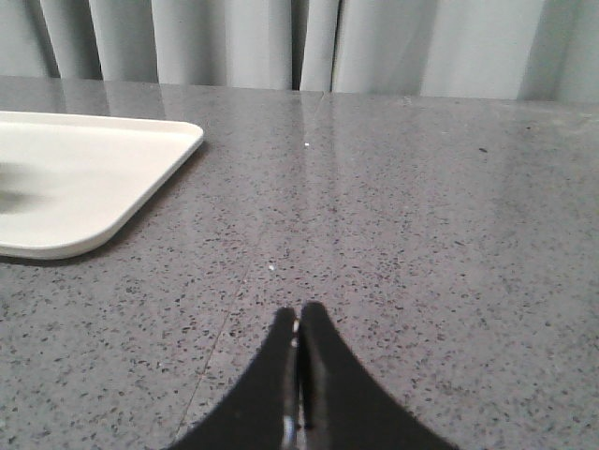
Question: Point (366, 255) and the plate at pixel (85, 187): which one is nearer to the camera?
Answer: point (366, 255)

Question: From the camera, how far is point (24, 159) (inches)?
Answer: 15.3

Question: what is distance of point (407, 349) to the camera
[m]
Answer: 0.208

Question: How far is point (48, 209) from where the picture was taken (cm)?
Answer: 31.4

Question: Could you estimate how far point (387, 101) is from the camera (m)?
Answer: 0.563

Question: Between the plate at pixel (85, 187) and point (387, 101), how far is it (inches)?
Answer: 14.3

